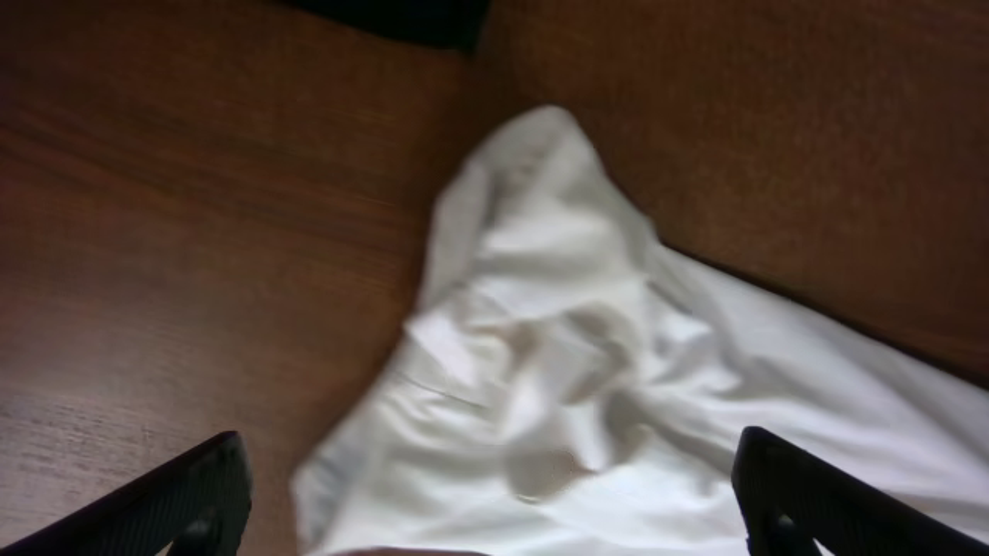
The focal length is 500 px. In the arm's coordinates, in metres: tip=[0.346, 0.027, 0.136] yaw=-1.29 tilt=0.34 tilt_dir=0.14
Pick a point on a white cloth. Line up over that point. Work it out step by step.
White cloth: pixel (592, 362)
Going straight down, the gripper lands at: (479, 311)
Offset right in the picture ~ 0.057 m
Offset up in the picture ~ -0.026 m
Picture right, in the arm's axes = (cos(yaw), sin(yaw)) = (cos(-1.29), sin(-1.29)) = (0.277, -0.961)
Picture up, in the arm's axes = (-sin(yaw), cos(yaw)) = (0.961, 0.277)
Move = offset right * picture right + offset up * picture up = 0.057 * (0.277, -0.961) + (-0.026) * (0.961, 0.277) = (-0.009, -0.062) m
Goal = tip + move = (0.346, 0.027) + (-0.009, -0.062) = (0.337, -0.035) m
Distance to move = sqrt((-0.009)**2 + (-0.062)**2) = 0.063 m
Lined up to begin with (within 0.02 m)? 0.063 >= 0.02, so no
